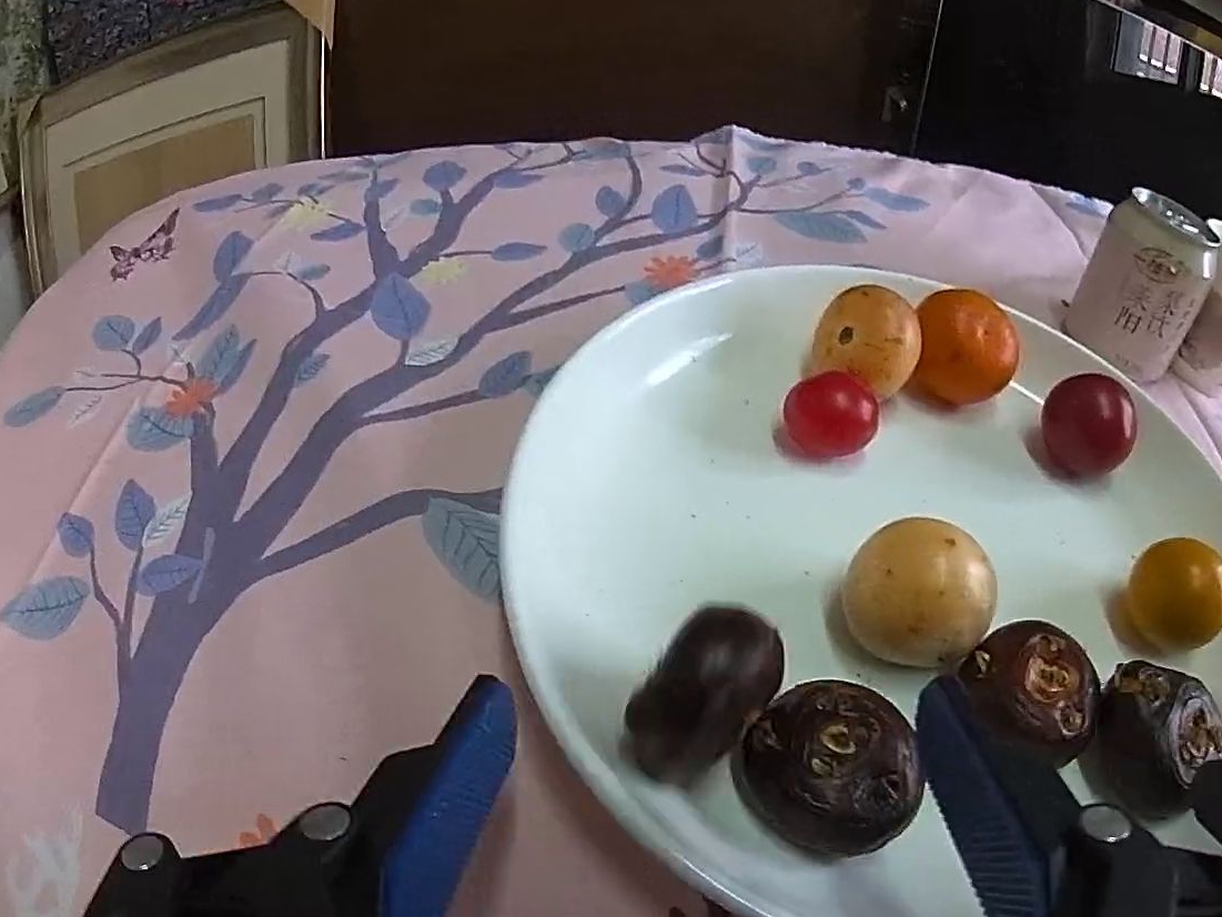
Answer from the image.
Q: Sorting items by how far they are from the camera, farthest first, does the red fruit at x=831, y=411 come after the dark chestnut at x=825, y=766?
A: no
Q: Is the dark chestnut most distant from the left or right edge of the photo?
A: left
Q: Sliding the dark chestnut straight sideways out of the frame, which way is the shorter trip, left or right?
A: right
